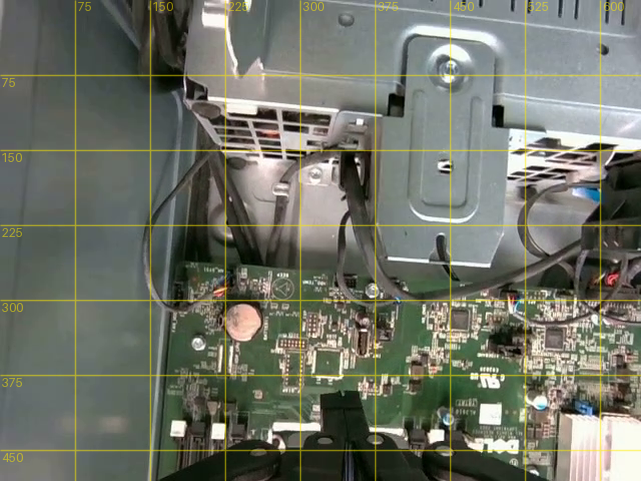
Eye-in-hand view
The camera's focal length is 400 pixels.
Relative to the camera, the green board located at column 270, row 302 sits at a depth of 22.2 centimeters.
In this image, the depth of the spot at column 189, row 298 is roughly 21.9 centimeters.
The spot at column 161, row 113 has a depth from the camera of 18.7 centimeters.
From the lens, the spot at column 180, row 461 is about 21.2 centimeters away.
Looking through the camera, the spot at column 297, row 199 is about 23.9 centimeters away.
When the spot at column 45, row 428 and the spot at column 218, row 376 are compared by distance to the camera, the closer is the spot at column 45, row 428.
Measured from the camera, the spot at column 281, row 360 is 22.1 centimeters away.
